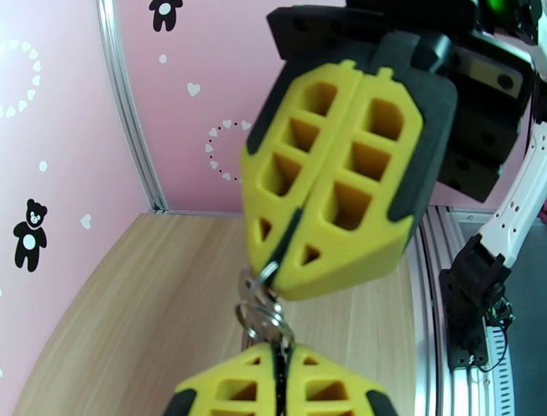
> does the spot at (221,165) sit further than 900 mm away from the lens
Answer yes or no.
no
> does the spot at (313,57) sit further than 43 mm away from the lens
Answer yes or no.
yes
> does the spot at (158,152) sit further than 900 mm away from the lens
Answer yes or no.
no
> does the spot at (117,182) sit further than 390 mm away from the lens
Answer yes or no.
yes
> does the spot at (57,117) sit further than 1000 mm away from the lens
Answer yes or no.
no
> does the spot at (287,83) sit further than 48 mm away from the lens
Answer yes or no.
yes
